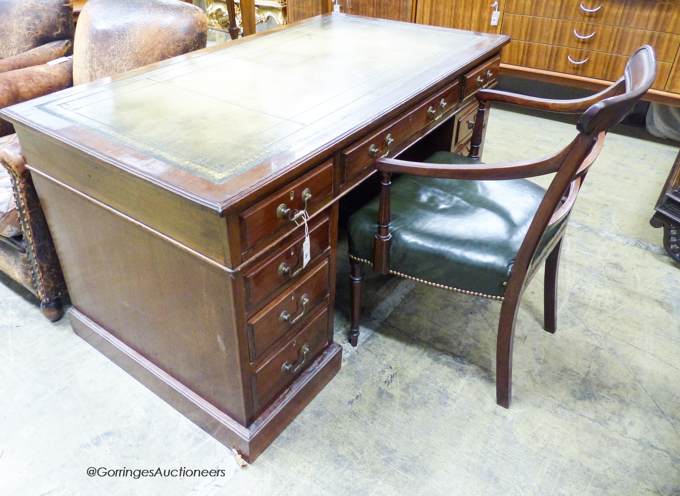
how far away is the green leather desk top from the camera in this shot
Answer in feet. 7.2 feet
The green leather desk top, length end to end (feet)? 4.6 feet
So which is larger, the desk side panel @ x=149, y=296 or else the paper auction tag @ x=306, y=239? the desk side panel
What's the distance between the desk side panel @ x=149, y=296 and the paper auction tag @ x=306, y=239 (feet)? 1.5 feet
